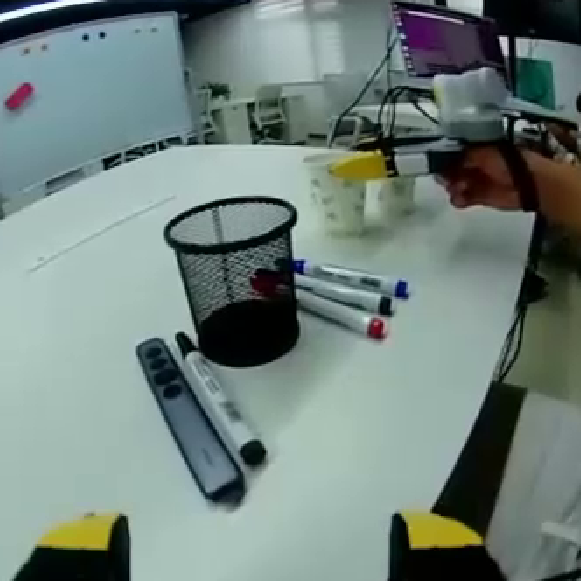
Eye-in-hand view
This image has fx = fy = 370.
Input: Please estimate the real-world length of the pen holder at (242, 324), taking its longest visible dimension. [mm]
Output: 126
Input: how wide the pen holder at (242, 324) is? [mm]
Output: 72
